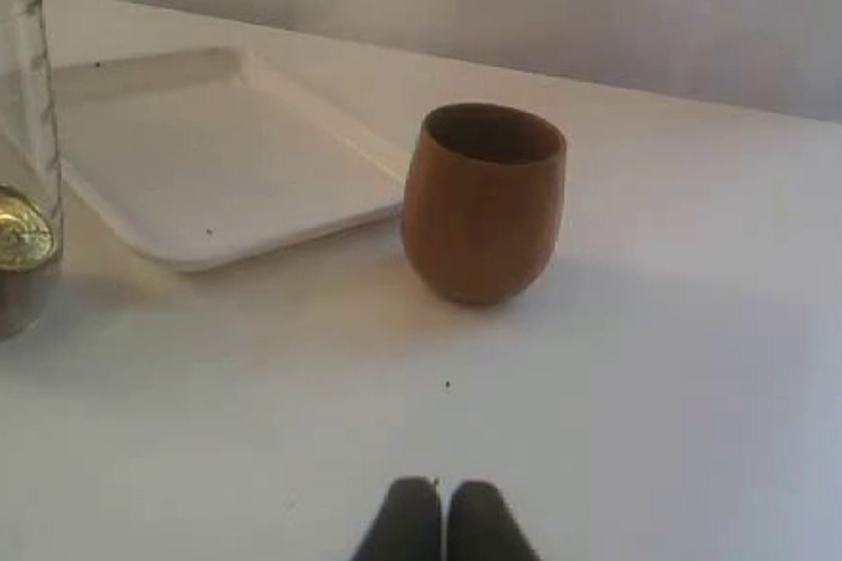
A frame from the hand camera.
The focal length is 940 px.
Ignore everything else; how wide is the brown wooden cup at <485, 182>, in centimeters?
I'd put it at 7.0 centimeters.
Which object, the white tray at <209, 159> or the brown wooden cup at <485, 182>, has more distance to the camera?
Looks like the white tray.
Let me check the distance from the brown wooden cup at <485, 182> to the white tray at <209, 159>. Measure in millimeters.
Roughly 205 millimeters in a straight line.
